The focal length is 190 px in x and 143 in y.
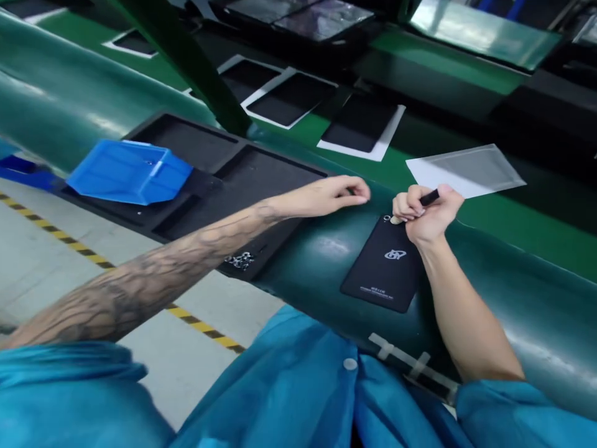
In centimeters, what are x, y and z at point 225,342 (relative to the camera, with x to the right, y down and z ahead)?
(-32.8, 75.7, 109.4)

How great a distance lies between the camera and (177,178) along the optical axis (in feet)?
1.491

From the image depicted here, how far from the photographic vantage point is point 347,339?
0.322 meters

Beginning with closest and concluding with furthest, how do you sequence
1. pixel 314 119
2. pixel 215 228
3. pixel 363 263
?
pixel 215 228, pixel 363 263, pixel 314 119

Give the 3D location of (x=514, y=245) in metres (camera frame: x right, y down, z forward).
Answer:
(0.403, 0.056, 0.267)

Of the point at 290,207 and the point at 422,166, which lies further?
the point at 422,166

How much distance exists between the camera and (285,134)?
473 millimetres

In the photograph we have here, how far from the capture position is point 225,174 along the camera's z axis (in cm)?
45.4

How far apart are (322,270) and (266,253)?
4.10 inches

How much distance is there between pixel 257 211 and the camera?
0.822 ft

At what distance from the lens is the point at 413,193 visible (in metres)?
0.229

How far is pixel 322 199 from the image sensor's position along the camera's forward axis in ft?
0.880

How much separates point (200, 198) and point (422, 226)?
16.40 inches

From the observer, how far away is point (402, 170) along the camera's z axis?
1.229ft

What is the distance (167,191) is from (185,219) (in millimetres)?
71

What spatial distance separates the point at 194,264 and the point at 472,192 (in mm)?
492

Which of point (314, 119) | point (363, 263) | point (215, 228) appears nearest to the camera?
point (215, 228)

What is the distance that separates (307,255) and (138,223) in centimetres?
30.8

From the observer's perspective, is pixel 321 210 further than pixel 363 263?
No

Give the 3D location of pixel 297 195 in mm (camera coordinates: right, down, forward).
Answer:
(0, -48, 257)

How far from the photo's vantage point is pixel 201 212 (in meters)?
0.460

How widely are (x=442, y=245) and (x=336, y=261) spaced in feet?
0.620

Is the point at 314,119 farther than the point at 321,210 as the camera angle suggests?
Yes
